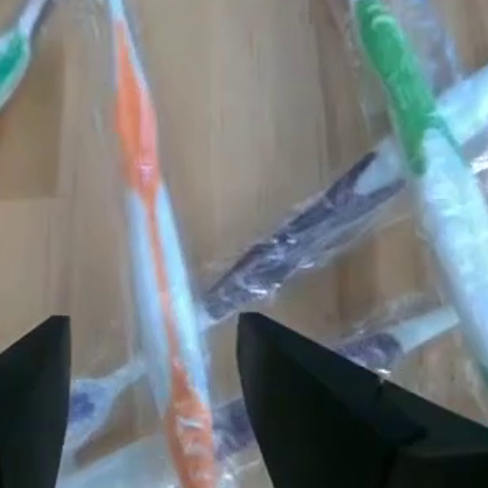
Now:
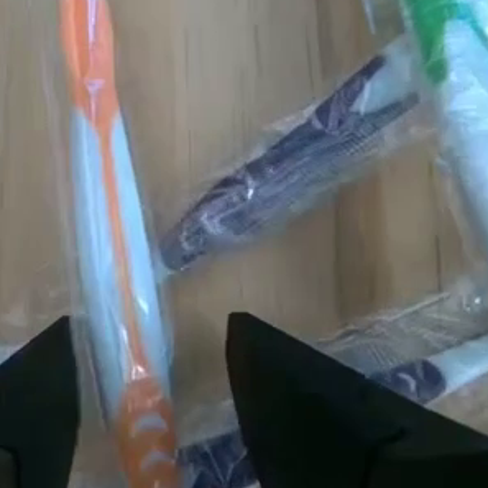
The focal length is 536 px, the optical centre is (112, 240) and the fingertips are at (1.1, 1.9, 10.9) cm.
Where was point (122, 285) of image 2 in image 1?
[167, 322]
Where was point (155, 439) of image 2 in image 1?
[194, 435]
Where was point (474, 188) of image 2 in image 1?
[444, 256]
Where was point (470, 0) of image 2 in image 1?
[443, 114]
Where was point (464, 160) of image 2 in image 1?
[437, 235]
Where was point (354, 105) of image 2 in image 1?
[355, 188]
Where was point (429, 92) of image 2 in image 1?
[412, 182]
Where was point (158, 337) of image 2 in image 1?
[200, 369]
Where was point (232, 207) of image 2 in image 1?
[261, 269]
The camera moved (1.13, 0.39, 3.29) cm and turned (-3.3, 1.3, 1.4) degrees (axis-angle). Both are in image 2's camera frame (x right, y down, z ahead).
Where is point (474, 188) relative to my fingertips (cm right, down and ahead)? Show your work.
Match in image 1: (444, 256)
Lens distortion: small
With the camera's turn undone = (444, 256) rotated by (3.3, -1.3, -1.4) degrees = (427, 217)
Shift in x = 427 - 474 = -47 px
Pixels from centre = 427 - 112 = 315 px
Depth = (focal length · move right - pixels from centre · move ahead) / shift = (536 · 1.13 - 315 · 3.29) / (-47) = (605.68 - 1036.35) / (-47) = -430.67 / (-47) = 9.2 cm
Right of the camera = (x - centre x) · depth / focal length = (474 - 112) · 9.2 / 536 = 6.2 cm
Down from the camera = (y - centre y) · depth / focal length = (188 - 240) · 9.2 / 536 = -0.9 cm
Offset = (right, down, depth) - fingertips = (6.2, -0.9, 9.2) - (1.1, 1.9, 10.9) = (5.1, -2.8, -1.7) cm
Between the fingers? no
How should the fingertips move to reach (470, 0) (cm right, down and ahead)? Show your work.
Match in image 1: (443, 114)
Lens distortion: small
With the camera's turn undone = (443, 114) rotated by (3.3, -1.3, -1.4) degrees = (428, 75)
Shift in y = 75 - 0 = 75 px
Pixels from centre = 75 - 240 = -165 px
Depth = (focal length · move down - pixels from centre · move ahead) / shift = (536 · 0.39 - (-165) · 3.29) / 75 = (209.04 - (-542.85)) / 75 = 751.89 / 75 = 10.0 cm
Right of the camera = (x - centre x) · depth / focal length = (470 - 112) · 10.0 / 536 = 6.7 cm
Down from the camera = (y - centre y) · depth / focal length = (0 - 240) · 10.0 / 536 = -4.5 cm
Offset = (right, down, depth) - fingertips = (6.7, -4.5, 10.0) - (1.1, 1.9, 10.9) = (5.6, -6.4, -0.9) cm
Between the fingers? no
